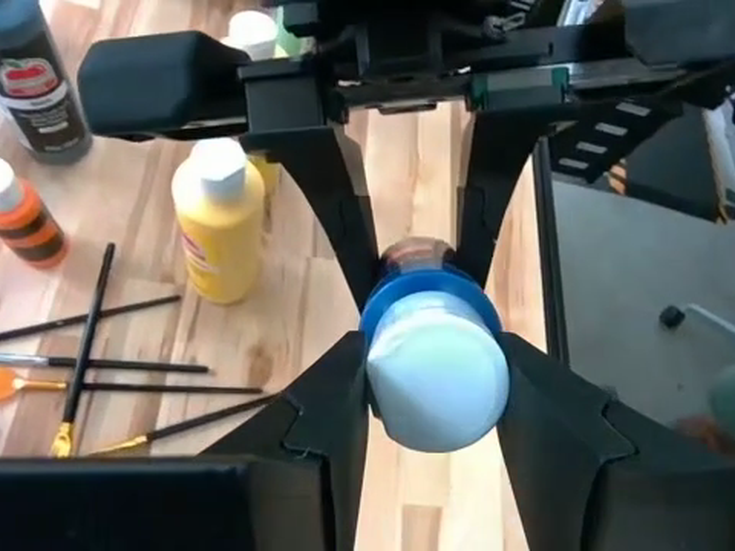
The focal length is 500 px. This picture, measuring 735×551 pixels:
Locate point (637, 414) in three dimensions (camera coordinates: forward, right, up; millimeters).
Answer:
(68, 38, -20)

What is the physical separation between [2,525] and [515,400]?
0.074m

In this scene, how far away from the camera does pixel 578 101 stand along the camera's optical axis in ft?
0.457

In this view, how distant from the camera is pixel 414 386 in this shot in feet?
0.295

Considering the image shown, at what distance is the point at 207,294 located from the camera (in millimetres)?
380

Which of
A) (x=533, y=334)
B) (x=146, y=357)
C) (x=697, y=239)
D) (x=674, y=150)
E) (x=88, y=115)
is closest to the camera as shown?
(x=88, y=115)

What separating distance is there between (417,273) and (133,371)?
1.026 ft

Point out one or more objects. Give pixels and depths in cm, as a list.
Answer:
- blue bottle (431, 355): 8.9 cm

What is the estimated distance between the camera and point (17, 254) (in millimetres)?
352

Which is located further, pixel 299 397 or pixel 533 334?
pixel 533 334

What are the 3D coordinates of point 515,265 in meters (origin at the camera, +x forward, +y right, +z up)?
(0.474, 0.143, 0.010)

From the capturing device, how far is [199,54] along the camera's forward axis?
142mm

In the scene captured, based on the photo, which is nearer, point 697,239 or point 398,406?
point 398,406

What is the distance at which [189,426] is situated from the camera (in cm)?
35.3

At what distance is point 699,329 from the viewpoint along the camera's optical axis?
5.136 feet

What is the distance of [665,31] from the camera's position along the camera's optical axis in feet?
0.405

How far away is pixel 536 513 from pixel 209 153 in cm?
23.1

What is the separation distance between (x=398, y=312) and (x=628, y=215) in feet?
6.025
